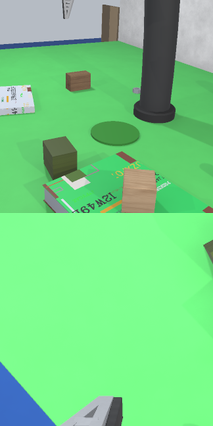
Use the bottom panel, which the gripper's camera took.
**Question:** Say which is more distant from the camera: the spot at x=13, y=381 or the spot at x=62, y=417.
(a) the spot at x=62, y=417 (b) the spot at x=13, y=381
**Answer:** (b) the spot at x=13, y=381

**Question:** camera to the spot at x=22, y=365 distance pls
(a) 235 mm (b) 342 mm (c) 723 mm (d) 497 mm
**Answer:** (b) 342 mm

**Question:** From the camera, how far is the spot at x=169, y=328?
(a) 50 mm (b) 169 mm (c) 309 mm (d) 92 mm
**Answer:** (c) 309 mm

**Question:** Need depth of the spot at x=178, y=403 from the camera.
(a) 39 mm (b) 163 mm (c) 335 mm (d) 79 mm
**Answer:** (c) 335 mm

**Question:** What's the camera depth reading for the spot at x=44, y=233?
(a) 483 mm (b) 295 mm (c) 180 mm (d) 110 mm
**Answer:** (b) 295 mm

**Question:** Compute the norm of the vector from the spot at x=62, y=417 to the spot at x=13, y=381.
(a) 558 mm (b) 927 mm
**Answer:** (b) 927 mm

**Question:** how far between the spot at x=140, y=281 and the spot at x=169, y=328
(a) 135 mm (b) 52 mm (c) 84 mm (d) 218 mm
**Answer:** (b) 52 mm

